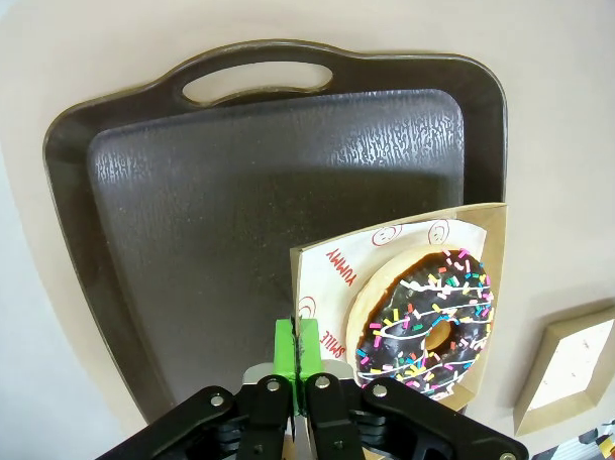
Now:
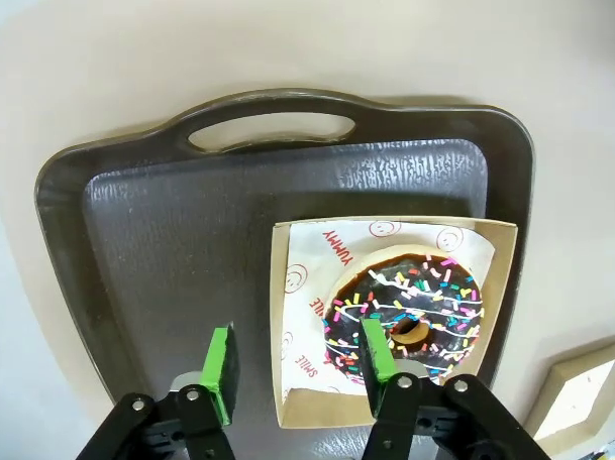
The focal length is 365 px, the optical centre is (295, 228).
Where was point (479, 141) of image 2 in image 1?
[452, 91]
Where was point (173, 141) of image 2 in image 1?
[169, 94]
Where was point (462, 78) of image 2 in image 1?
[435, 34]
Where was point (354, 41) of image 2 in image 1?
[333, 4]
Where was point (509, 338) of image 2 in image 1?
[500, 293]
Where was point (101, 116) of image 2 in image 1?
[104, 79]
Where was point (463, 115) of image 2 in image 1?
[433, 63]
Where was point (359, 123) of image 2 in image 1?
[337, 73]
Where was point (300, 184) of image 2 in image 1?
[286, 132]
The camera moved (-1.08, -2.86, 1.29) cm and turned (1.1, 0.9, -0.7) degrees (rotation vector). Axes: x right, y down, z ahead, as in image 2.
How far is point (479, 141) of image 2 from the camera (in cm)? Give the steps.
Same point in image 1: (452, 91)
Lens distortion: too large to triangulate
Depth by eye: about 18.7 cm
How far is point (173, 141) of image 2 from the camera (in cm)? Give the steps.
Same point in image 1: (169, 94)
Lens distortion: too large to triangulate
Depth by eye: about 17.7 cm
